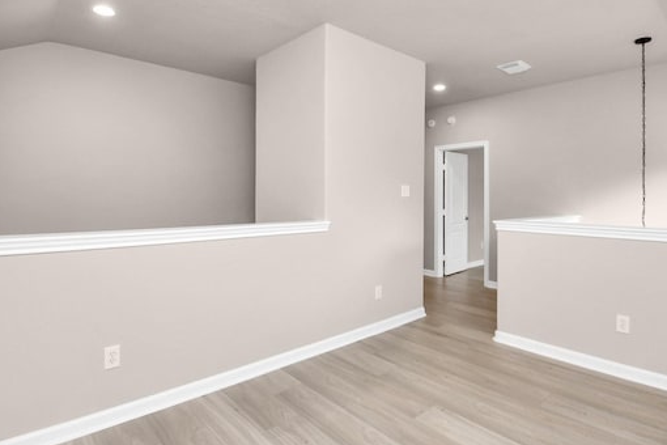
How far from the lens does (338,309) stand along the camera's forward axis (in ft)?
10.9

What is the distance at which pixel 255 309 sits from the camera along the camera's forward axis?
9.24ft

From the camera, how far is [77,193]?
3667 mm

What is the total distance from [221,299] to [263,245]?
0.47 m

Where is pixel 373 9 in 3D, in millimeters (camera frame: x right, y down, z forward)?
(302, -1605, 2775)

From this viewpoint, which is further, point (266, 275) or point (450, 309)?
point (450, 309)

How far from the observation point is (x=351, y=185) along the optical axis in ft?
10.9

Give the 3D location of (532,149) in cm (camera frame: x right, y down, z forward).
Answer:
(259, -95, 482)

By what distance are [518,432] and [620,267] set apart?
1.46 m

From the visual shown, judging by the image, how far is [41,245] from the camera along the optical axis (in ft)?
6.48

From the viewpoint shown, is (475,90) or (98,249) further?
(475,90)

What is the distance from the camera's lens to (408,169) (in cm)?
383

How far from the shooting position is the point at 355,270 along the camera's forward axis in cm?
344

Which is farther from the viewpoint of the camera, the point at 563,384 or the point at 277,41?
the point at 277,41

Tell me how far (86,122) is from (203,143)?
115cm

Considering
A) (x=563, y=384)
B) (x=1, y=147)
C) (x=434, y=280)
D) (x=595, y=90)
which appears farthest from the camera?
(x=434, y=280)

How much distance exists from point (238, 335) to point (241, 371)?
245 millimetres

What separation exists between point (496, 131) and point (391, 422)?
4.27 meters

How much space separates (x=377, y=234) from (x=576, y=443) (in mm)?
2076

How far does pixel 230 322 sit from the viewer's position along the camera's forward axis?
2.69m

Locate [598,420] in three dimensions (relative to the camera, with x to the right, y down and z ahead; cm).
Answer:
(152, 113, 220)

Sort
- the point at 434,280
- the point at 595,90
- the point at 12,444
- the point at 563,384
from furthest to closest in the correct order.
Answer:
the point at 434,280 → the point at 595,90 → the point at 563,384 → the point at 12,444

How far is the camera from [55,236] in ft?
6.60
